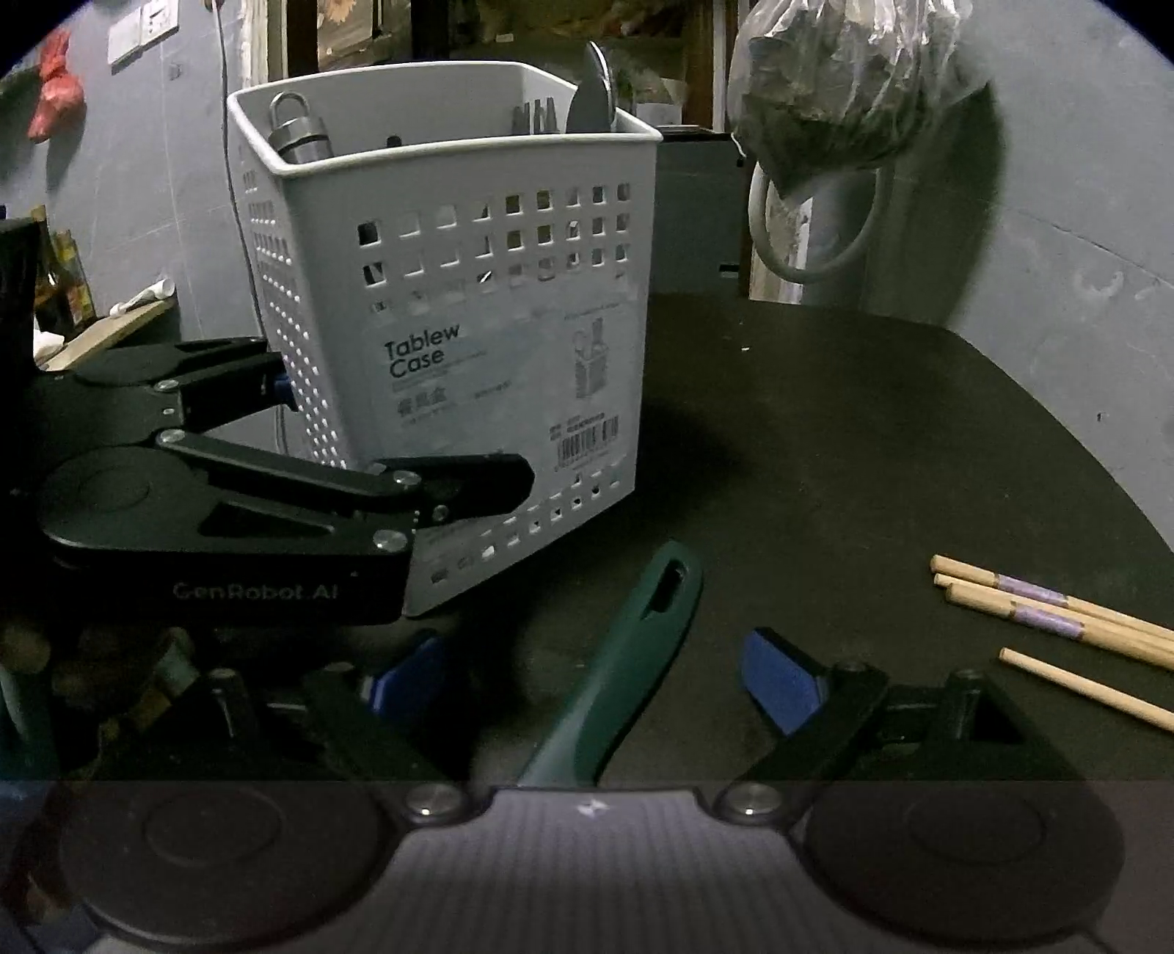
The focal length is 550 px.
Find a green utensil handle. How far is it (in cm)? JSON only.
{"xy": [624, 661], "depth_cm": 15.9}
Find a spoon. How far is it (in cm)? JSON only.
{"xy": [593, 92], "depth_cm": 14.2}
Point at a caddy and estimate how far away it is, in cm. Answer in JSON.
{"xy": [470, 294], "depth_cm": 12.8}
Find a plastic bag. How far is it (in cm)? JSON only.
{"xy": [844, 81], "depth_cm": 28.0}
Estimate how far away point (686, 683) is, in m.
0.155
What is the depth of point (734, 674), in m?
0.156
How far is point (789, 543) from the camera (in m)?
0.202
